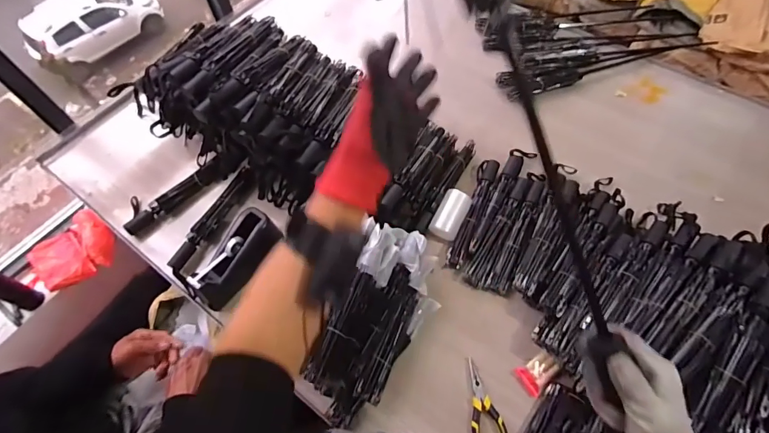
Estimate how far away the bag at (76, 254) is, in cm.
131.2
